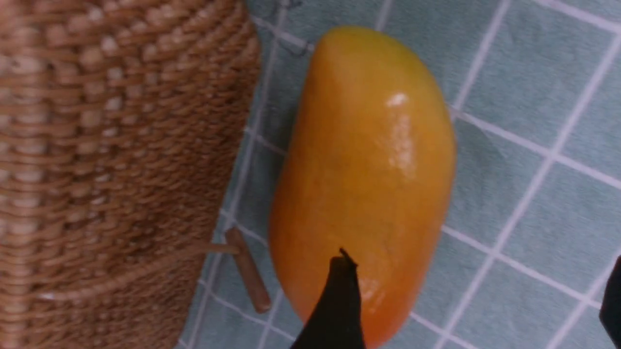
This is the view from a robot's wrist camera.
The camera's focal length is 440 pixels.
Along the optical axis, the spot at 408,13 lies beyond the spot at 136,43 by 5 cm.
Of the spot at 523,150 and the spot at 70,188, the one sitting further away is the spot at 523,150.
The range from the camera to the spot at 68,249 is 14 cm.
